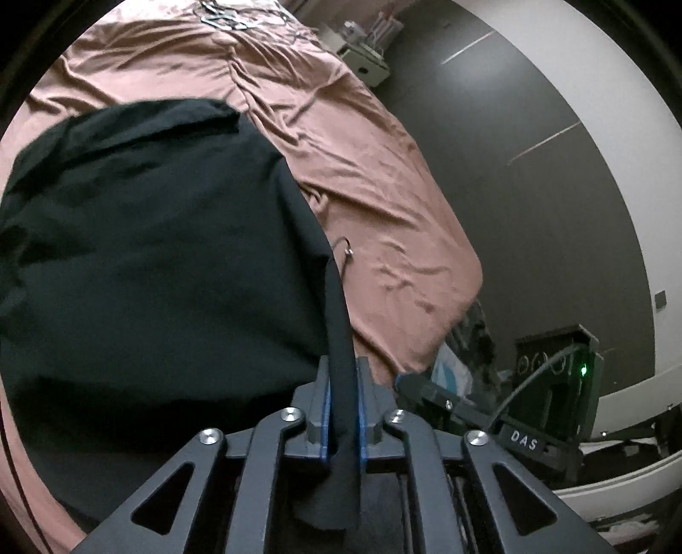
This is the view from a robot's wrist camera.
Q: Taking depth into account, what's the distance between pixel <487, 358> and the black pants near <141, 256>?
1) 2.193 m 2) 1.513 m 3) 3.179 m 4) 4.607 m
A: 2)
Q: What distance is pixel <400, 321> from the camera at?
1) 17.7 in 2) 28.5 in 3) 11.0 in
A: 3)
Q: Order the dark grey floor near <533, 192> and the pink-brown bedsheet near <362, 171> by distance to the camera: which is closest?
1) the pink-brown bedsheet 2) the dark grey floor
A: 1)
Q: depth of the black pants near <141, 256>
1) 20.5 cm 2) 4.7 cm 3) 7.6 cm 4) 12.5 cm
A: 4)
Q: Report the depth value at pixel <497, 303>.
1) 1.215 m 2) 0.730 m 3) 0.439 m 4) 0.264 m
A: 1)
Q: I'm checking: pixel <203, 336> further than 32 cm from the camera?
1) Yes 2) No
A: 2)
